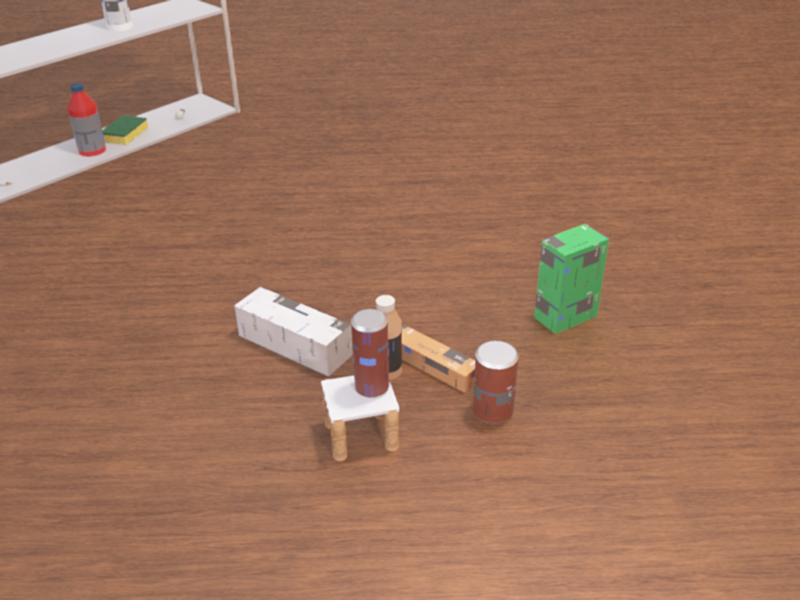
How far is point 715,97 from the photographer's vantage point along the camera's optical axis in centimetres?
241.5

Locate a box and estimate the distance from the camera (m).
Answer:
(570, 277), 1.481 m

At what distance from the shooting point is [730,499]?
48.27 inches

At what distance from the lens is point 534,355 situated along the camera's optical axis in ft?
4.904

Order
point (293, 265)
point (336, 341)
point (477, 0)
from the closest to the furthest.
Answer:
point (336, 341)
point (293, 265)
point (477, 0)

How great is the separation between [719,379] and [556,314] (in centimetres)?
29.4

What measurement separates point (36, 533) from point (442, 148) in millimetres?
1360

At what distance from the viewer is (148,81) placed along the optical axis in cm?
256.5

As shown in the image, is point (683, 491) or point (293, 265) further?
point (293, 265)

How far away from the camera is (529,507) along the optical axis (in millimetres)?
1218

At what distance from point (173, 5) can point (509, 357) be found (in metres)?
1.488

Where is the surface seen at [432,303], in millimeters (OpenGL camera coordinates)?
(62, -7, -1624)

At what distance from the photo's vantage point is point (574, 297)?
1.517 meters

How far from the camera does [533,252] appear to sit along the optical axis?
1766 mm

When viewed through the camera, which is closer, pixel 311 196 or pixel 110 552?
pixel 110 552

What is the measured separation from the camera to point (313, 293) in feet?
5.432

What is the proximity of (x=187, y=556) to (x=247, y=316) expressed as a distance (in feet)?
1.551

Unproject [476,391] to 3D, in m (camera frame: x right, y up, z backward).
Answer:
(0.121, -0.144, -1.338)
